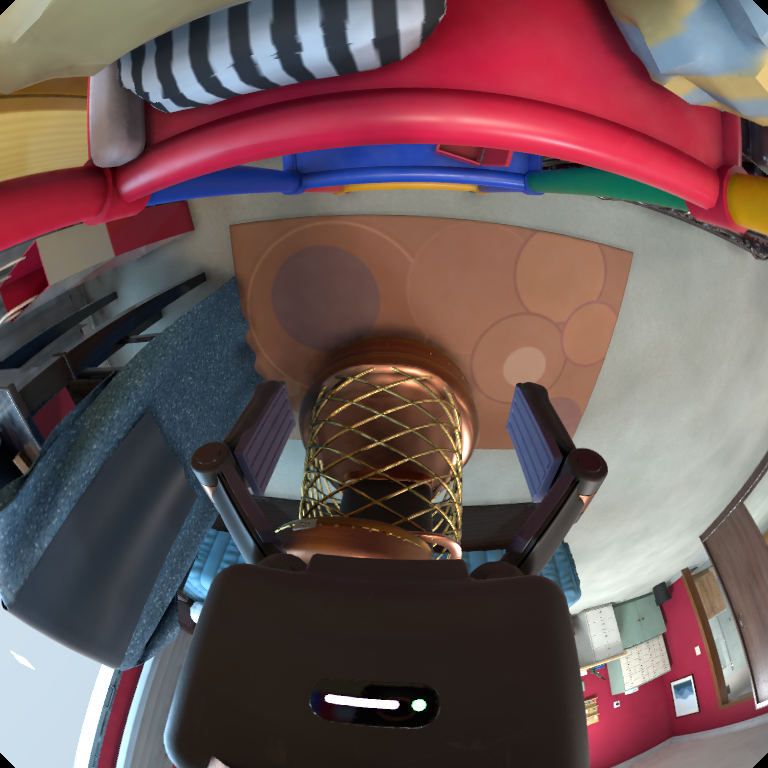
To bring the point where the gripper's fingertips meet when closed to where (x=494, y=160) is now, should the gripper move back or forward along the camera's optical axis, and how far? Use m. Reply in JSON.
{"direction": "forward", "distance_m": 0.151}

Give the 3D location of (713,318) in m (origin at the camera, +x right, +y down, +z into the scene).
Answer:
(1.325, -0.263, 0.782)

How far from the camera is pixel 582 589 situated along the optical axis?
2163 mm

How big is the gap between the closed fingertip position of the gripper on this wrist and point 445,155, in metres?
0.357

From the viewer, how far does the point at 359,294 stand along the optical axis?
0.889 metres

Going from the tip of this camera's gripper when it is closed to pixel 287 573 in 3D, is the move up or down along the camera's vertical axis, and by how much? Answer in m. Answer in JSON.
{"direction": "down", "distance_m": 0.028}

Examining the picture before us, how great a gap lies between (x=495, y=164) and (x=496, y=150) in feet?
0.066

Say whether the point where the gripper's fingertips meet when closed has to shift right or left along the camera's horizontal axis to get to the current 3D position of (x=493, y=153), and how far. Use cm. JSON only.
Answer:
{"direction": "right", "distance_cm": 11.9}

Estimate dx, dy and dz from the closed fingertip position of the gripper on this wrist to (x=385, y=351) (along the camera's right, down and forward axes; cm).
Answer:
(-0.3, -9.5, 71.3)

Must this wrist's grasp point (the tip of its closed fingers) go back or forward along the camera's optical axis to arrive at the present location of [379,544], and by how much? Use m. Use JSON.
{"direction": "forward", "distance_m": 0.351}

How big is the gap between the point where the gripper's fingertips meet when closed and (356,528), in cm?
43.8

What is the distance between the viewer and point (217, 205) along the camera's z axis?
2.471 feet

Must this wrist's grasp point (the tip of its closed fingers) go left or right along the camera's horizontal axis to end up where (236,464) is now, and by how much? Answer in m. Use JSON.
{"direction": "left", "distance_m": 0.058}

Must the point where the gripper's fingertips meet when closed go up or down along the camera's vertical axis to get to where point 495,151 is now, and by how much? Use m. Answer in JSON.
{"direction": "up", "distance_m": 0.273}

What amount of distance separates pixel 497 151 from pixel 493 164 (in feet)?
0.057

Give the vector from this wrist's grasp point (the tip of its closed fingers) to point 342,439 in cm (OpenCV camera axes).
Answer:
(-12.9, 15.4, 79.3)

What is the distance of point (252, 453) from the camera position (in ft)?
0.333

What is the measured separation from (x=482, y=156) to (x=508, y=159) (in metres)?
0.058

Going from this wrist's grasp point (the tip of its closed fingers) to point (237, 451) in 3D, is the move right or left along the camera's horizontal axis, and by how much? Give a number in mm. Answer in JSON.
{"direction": "left", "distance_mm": 55}

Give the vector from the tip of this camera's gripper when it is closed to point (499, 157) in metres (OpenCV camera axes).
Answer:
(0.121, -0.259, 0.141)
